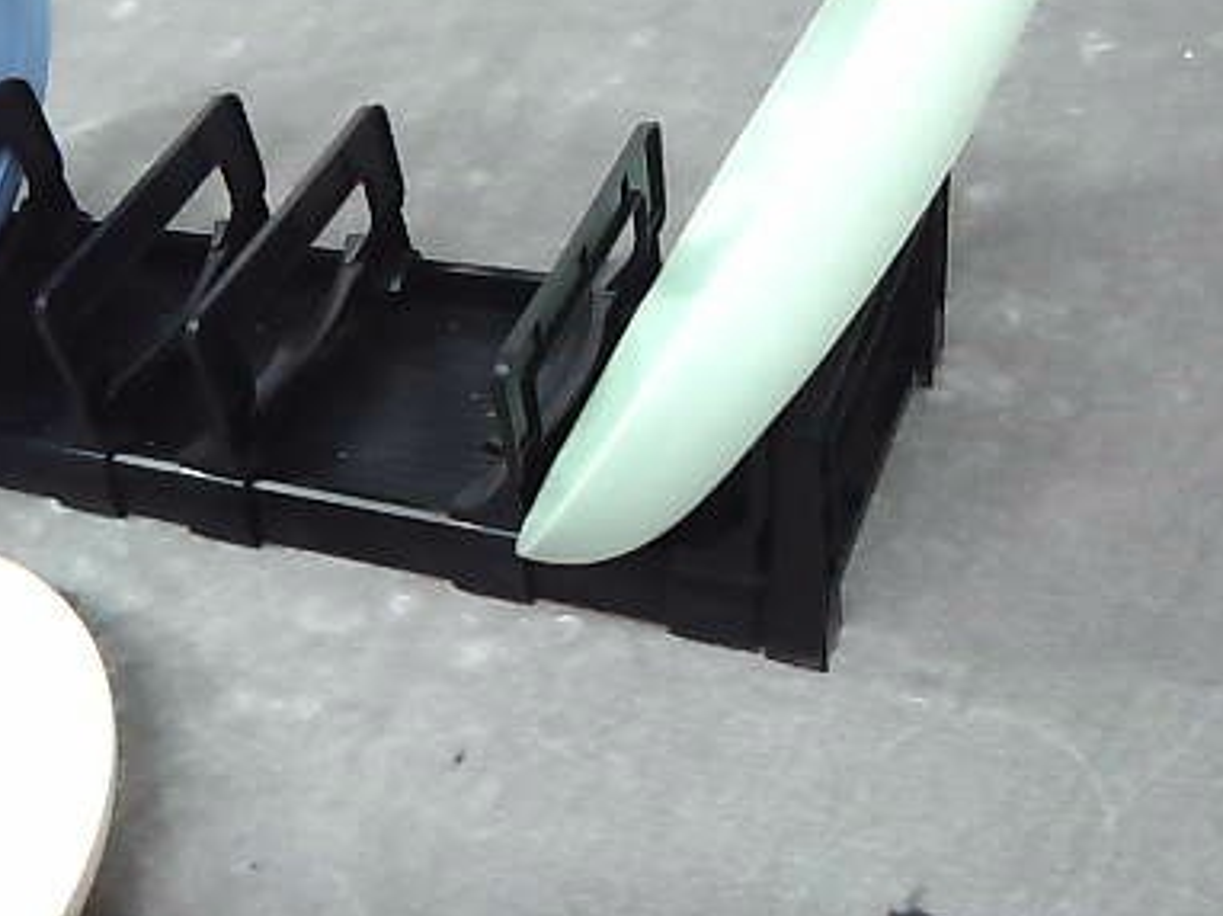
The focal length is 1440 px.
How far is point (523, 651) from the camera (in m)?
0.386
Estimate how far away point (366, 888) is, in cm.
34.8
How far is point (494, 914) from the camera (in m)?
0.337
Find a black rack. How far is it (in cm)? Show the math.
Pixel: (248, 382)
Edge pixels: (272, 542), (364, 110)
Apparent size = sqrt((364 - 272)^2 + (542 - 110)^2) = 442 px
True size: about 13.6 cm
Distance = focal length * true size / apparent size = 1440 * 13.6 / 442 = 44.3 cm
